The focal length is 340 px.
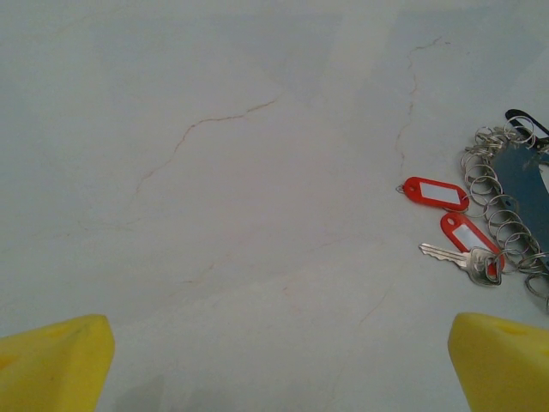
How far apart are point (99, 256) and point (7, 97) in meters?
0.134

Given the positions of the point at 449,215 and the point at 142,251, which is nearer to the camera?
the point at 142,251

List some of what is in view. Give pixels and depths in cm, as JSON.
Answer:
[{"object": "red tag", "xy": [467, 236], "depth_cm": 22.7}]

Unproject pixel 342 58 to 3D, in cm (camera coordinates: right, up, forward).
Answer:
(6.2, 13.5, 30.9)

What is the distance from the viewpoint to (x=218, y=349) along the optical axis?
0.539 feet

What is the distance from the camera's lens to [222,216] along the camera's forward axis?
202 mm

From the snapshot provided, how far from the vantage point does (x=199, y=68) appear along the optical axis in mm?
266

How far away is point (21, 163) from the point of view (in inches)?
7.71

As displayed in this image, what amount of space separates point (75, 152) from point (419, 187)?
22.9cm

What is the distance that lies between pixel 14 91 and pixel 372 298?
10.43 inches

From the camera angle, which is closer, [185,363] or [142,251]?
[185,363]

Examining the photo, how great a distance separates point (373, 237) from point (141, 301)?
14.0 centimetres

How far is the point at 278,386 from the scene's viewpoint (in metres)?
0.161

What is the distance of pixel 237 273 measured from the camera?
0.186m

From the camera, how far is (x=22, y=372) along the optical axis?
6.4 centimetres

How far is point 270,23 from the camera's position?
1.041 ft

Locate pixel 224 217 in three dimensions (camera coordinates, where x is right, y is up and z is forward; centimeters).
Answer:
(-3.0, -0.7, 20.2)

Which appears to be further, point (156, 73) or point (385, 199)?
point (156, 73)
